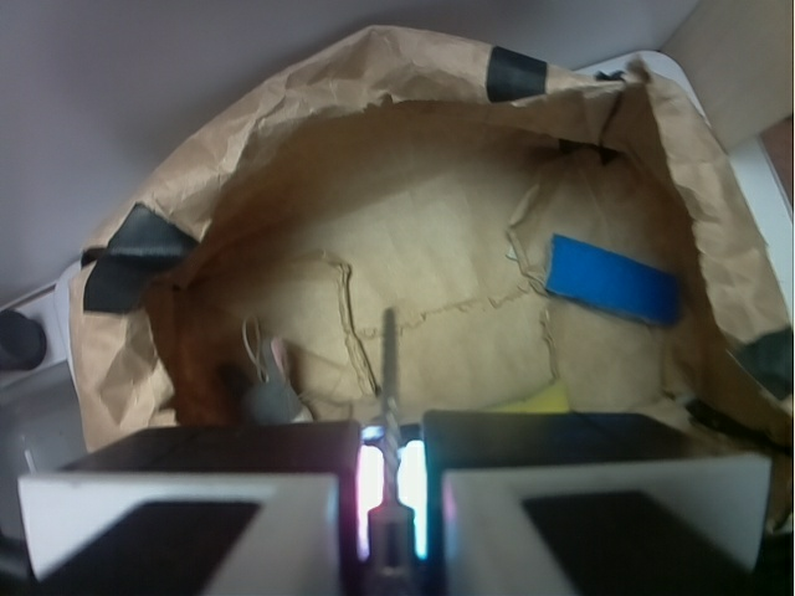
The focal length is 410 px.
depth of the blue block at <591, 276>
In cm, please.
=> approx. 20.4 centimetres
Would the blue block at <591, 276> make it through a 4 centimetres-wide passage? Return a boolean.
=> true
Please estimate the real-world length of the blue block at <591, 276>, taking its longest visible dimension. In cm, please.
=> approx. 6.7 centimetres
